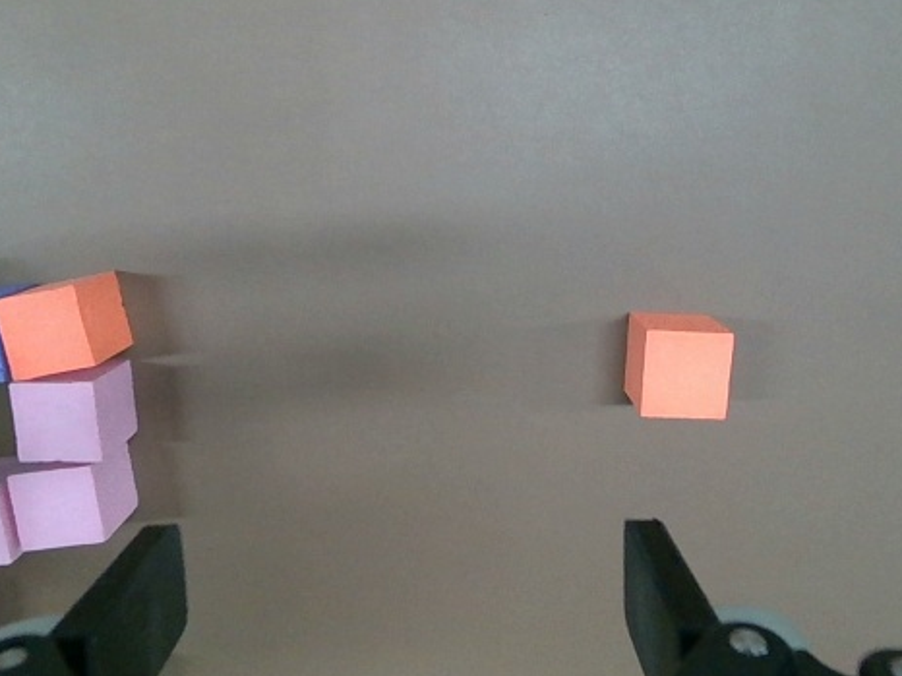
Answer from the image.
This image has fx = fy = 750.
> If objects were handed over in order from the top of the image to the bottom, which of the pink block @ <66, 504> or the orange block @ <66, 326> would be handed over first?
the orange block
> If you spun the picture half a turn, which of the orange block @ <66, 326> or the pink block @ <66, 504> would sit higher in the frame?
the pink block
